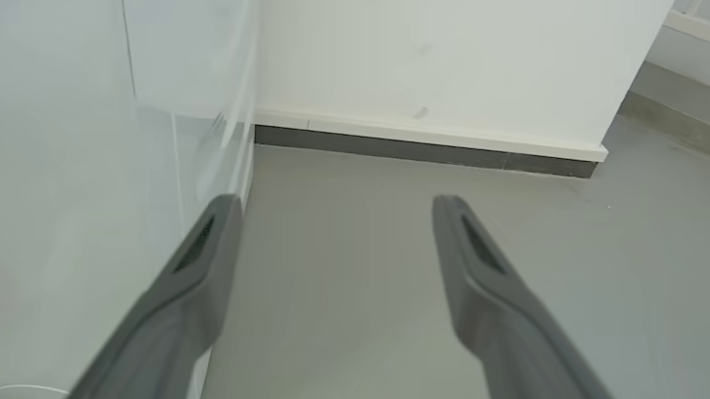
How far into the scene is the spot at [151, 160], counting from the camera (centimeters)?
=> Roughly 25.9 cm.
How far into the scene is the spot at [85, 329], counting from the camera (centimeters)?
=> Roughly 33.6 cm.
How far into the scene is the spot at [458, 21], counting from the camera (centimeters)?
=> Roughly 81.8 cm.
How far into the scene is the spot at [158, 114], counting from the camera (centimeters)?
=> Roughly 26.3 cm.
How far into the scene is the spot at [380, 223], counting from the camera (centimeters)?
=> Roughly 81.4 cm.
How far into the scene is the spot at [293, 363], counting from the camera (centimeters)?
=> Roughly 59.3 cm.
